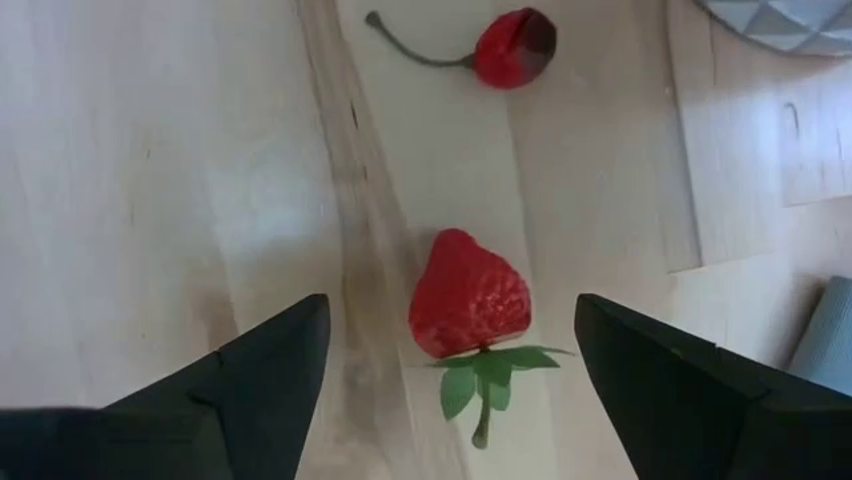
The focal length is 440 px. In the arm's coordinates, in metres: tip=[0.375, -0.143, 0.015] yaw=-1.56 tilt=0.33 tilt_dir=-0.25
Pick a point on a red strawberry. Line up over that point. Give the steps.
Red strawberry: pixel (469, 300)
Going straight down, the gripper lands at: (467, 312)
Gap right in the image ≈ -0.001 m
Gap up in the image ≈ 0.004 m
Image right, in the arm's axes = (cos(yaw), sin(yaw)) = (cos(-1.56), sin(-1.56)) = (0.011, -1.000)
Image up, in the arm's axes = (-sin(yaw), cos(yaw)) = (1.000, 0.011)
Move = gap right * image right + gap up * image up = -0.001 * (0.011, -1.000) + 0.004 * (1.000, 0.011) = (0.004, 0.001) m
Target = tip + move = (0.375, -0.143) + (0.004, 0.001) = (0.379, -0.142) m
Distance to move = sqrt(0.004^2 + 0.001^2) = 0.004 m
Lined up before the move (within 0.02 m)? 0.004 < 0.02, so yes
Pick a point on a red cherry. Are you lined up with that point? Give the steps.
Red cherry: pixel (513, 48)
Going straight down, the gripper lands at: (467, 312)
Gap right in the image ≈ 0.013 m
Gap up in the image ≈ 0.067 m
Image right, in the arm's axes = (cos(yaw), sin(yaw)) = (cos(-1.56), sin(-1.56)) = (0.011, -1.000)
Image up, in the arm's axes = (-sin(yaw), cos(yaw)) = (1.000, 0.011)
Move = gap right * image right + gap up * image up = 0.013 * (0.011, -1.000) + 0.067 * (1.000, 0.011) = (0.067, -0.012) m
Target = tip + move = (0.375, -0.143) + (0.067, -0.012) = (0.442, -0.155) m
Distance to move = sqrt(0.067^2 + (-0.012)^2) = 0.068 m
Lined up (within 0.02 m)? 0.068 >= 0.02, so no
